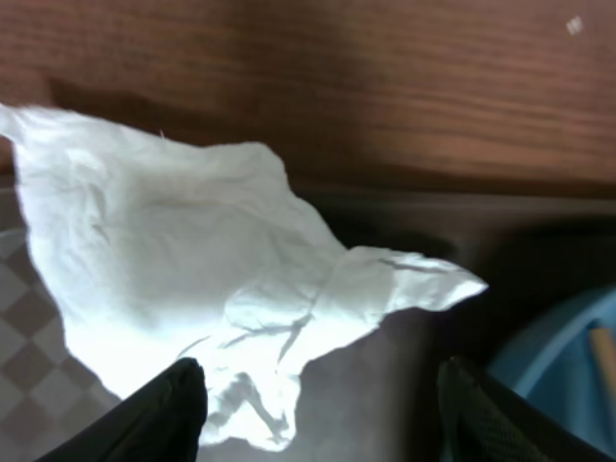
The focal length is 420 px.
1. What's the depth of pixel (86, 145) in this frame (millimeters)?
116 millimeters
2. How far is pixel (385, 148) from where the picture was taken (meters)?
0.173 meters
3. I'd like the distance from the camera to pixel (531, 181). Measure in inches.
7.3 inches
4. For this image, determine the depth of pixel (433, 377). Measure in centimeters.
16.9 centimeters
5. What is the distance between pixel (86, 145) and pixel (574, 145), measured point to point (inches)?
7.9 inches
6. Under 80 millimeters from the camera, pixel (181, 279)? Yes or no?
no
